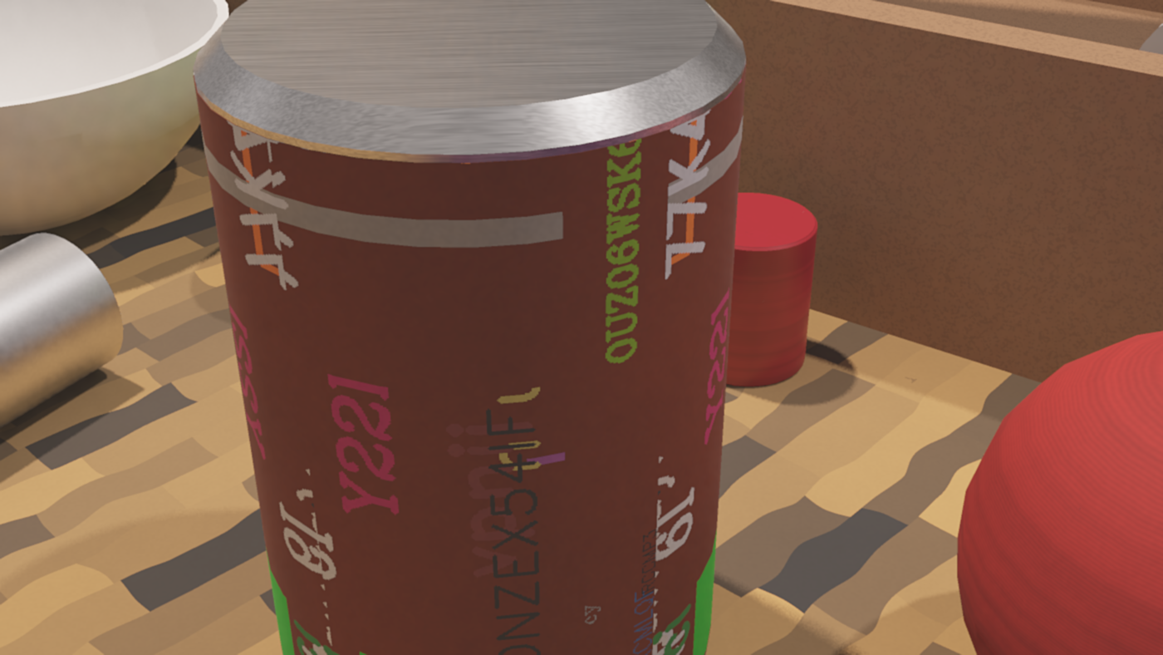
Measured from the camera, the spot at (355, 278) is 0.16 m away.
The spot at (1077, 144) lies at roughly 0.28 m from the camera.
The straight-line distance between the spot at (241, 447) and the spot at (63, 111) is 0.10 m.
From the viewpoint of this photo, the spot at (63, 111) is 0.33 m away.
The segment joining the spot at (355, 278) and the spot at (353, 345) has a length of 0.01 m.
